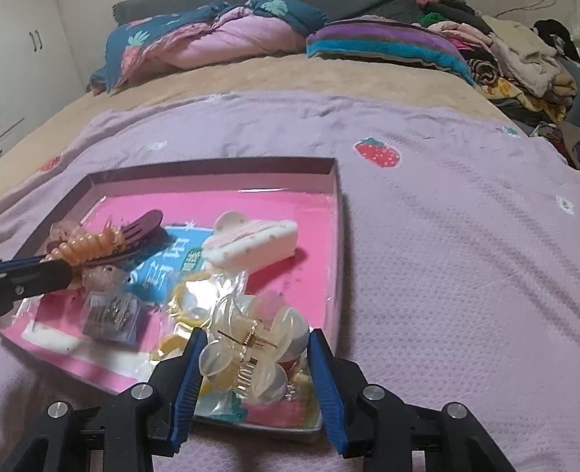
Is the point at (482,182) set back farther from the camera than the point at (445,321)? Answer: Yep.
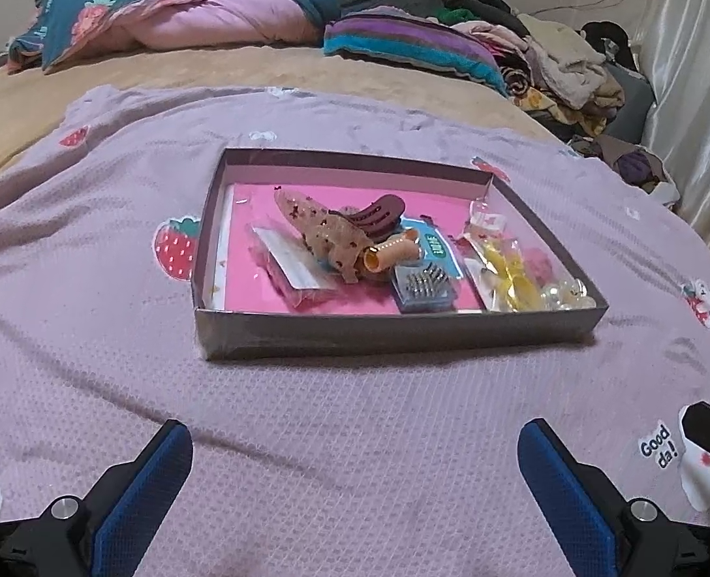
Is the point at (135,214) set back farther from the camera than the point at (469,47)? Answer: Nope.
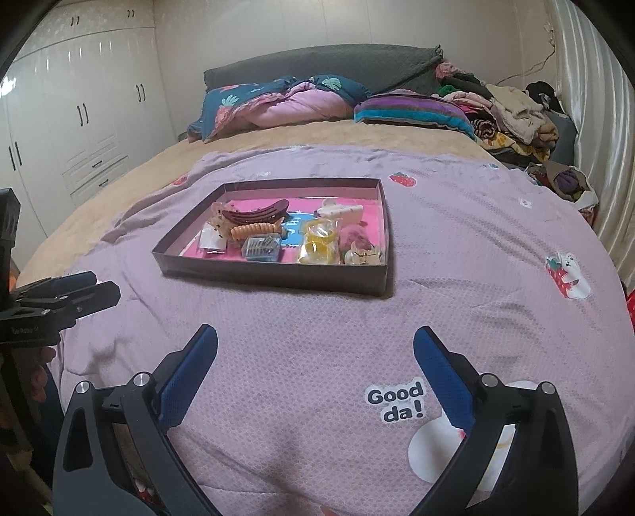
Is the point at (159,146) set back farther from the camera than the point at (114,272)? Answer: Yep.
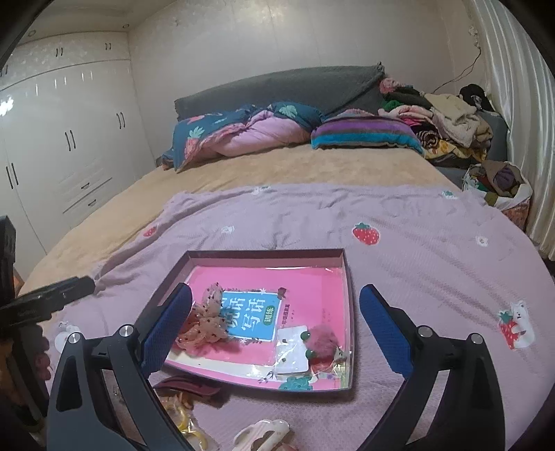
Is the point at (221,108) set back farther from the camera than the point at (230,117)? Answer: Yep.
